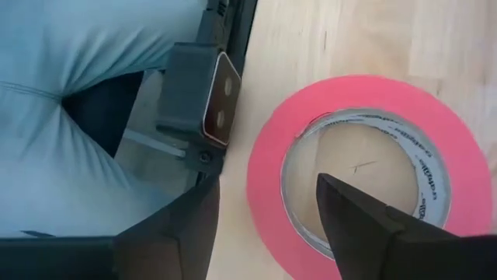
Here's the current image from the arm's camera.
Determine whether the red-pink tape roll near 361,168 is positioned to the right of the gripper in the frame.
yes

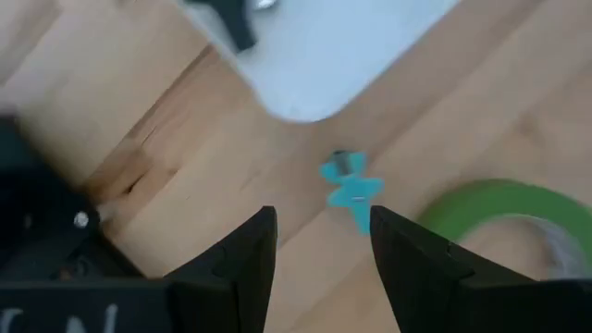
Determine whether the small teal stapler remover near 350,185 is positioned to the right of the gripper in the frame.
yes

